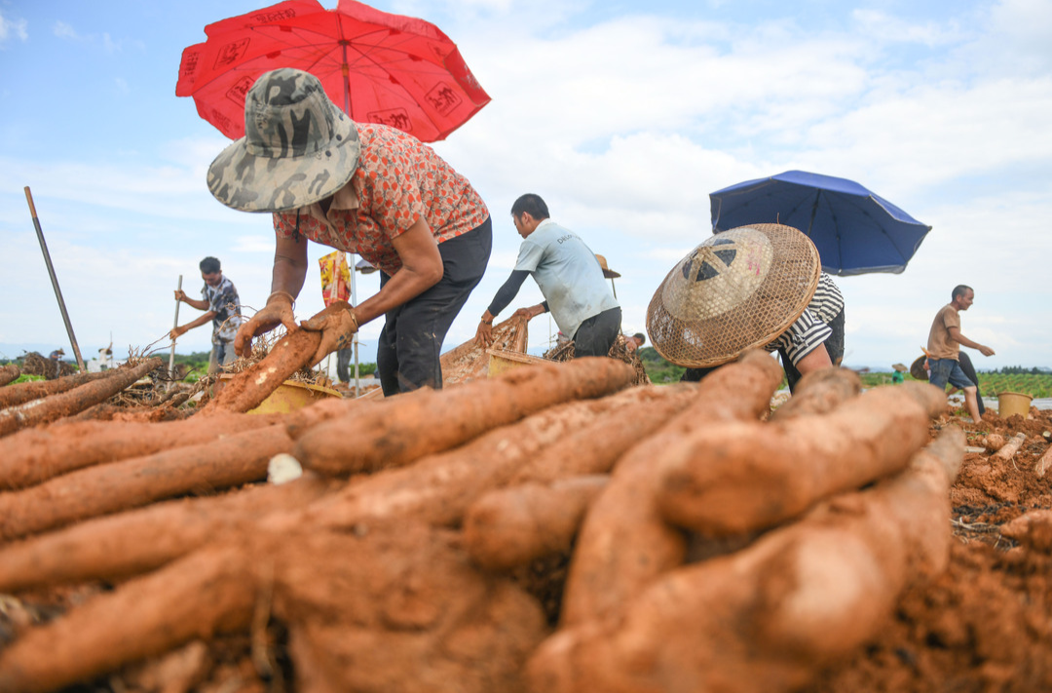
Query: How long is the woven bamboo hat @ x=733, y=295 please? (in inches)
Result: Around 17.7 inches, longest side.
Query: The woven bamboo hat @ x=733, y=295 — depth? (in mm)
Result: Depth: 1670 millimeters.
